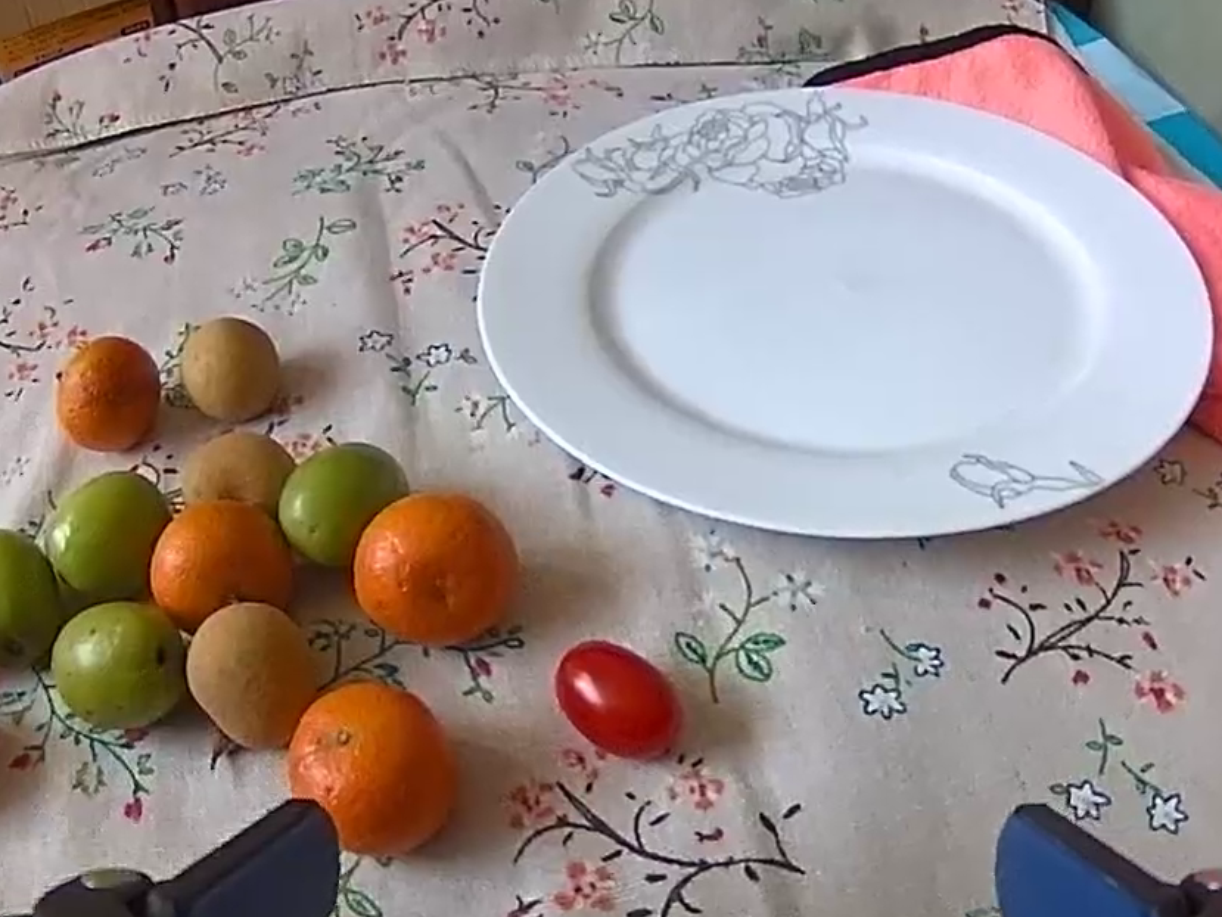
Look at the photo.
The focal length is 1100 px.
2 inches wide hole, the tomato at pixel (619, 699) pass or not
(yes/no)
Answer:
Yes.
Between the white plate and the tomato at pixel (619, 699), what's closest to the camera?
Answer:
tomato
